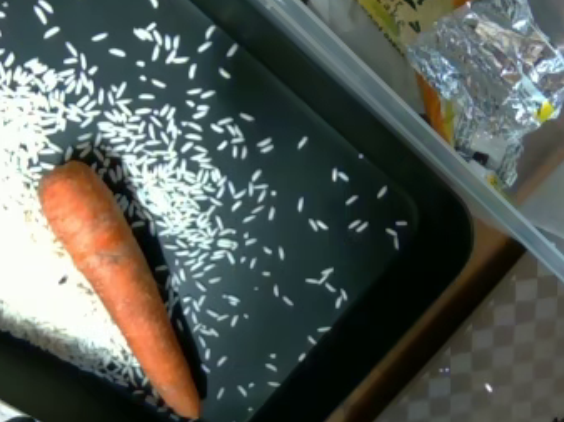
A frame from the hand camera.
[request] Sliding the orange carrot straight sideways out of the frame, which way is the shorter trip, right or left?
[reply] Left
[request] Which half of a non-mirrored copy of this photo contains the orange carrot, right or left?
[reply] Left
